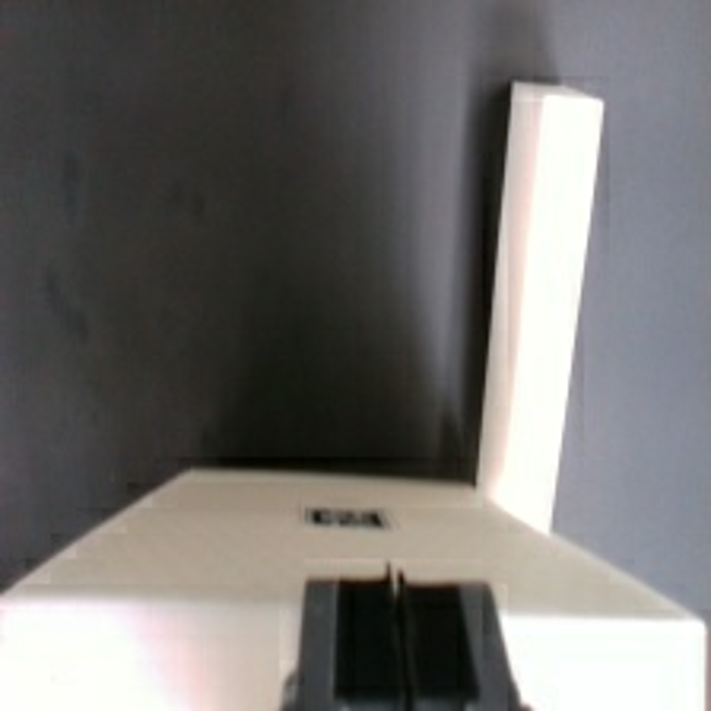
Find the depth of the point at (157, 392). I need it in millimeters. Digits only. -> 210
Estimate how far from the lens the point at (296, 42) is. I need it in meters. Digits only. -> 0.186
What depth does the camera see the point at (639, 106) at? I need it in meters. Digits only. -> 0.202
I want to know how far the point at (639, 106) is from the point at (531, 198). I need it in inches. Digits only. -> 2.5
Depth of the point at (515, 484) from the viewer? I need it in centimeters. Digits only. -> 19.8
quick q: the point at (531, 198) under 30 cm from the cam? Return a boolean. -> true
